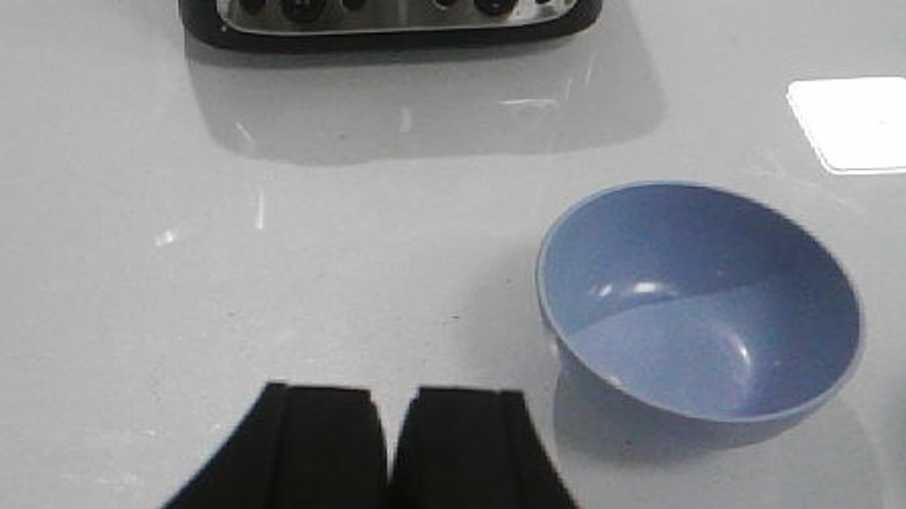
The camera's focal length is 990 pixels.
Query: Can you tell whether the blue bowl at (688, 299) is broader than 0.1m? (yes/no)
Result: Yes.
